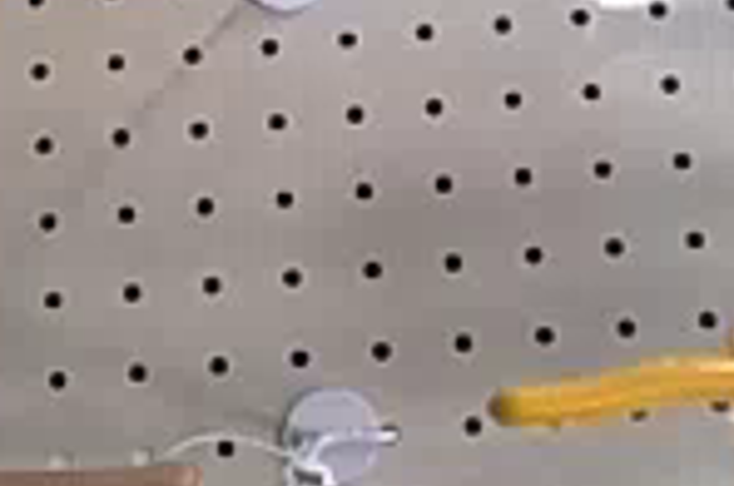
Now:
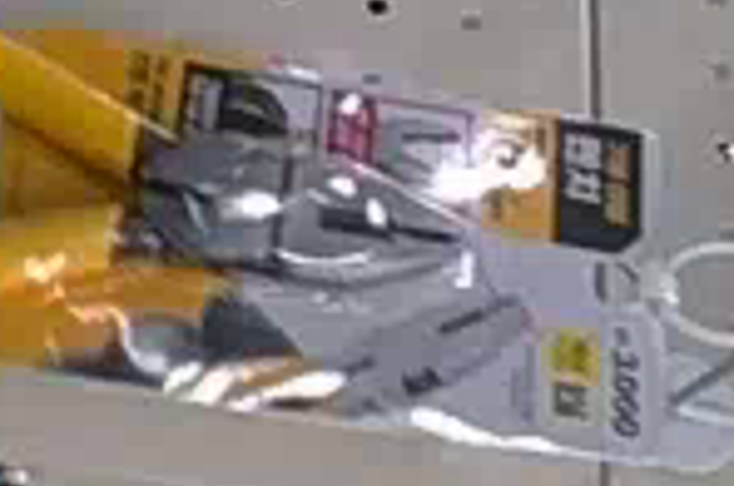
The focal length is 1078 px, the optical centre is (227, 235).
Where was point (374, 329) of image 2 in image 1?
out of view
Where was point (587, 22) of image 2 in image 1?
out of view
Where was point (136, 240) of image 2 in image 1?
out of view
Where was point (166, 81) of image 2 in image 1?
out of view
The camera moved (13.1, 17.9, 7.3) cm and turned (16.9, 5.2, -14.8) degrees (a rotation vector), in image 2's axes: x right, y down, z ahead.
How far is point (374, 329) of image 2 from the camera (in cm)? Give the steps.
In image 1: out of view, so can't triangulate
Depth by eye ≈ 19.0 cm
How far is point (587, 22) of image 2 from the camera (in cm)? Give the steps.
In image 1: out of view, so can't triangulate
Depth by eye ≈ 33.5 cm
